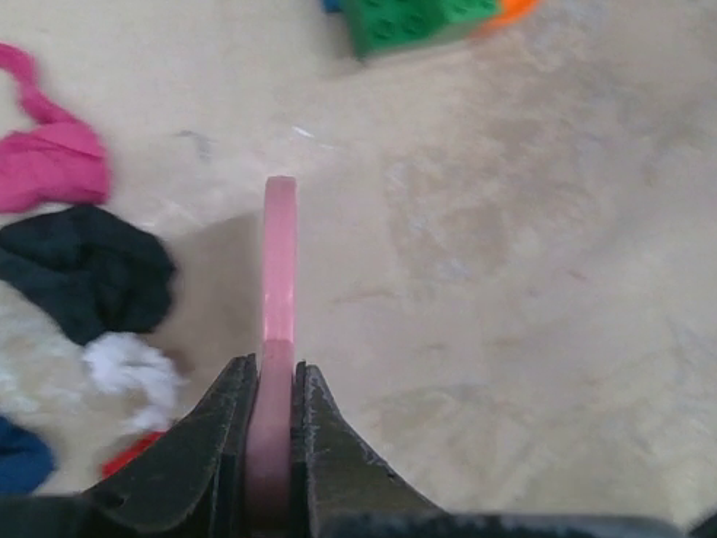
Question: How far away from the viewer does the spot at (x=574, y=299) sit, in m?
Answer: 0.392 metres.

Question: How far is the spot at (x=66, y=344) from where the picture was taken, in m?
Answer: 0.269 metres.

Question: The spot at (x=181, y=254) or the spot at (x=381, y=529), which one's closer?
Answer: The spot at (x=381, y=529).

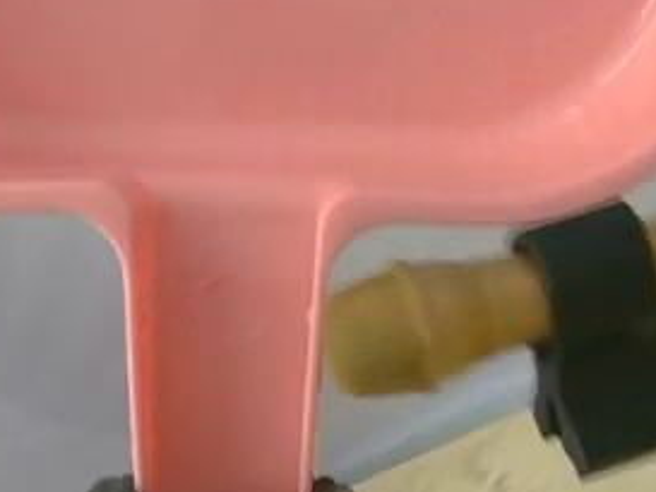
Question: How far away from the viewer does the spot at (x=255, y=142) sit, in m?
Answer: 0.163 metres.

Question: How far is the spot at (x=167, y=106) from where the picture was taken, in m?
Answer: 0.166 metres.

Question: The spot at (x=613, y=380) or the spot at (x=44, y=145), which one's closer?
Answer: The spot at (x=44, y=145).

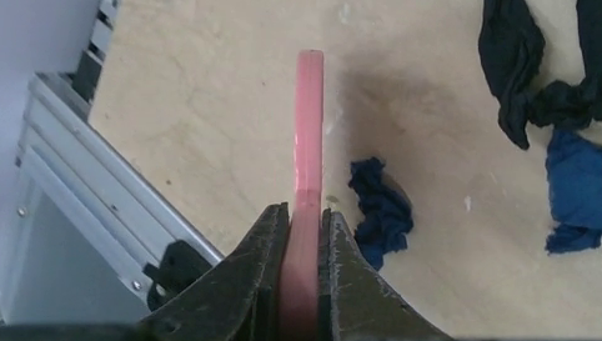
Question: How far away from the viewer does the spot at (x=344, y=31) sit, in m?
Answer: 0.292 metres.

Question: How far is the spot at (x=277, y=18) from where the picture was taken, in m?
Answer: 0.316 metres.

Question: The spot at (x=336, y=277) or the spot at (x=88, y=58), which one's closer?
Answer: The spot at (x=336, y=277).

